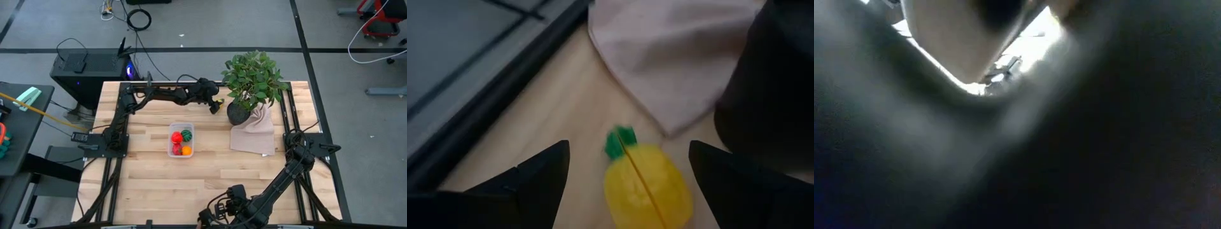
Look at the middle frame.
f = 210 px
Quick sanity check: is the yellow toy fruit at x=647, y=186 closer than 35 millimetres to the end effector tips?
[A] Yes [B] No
A
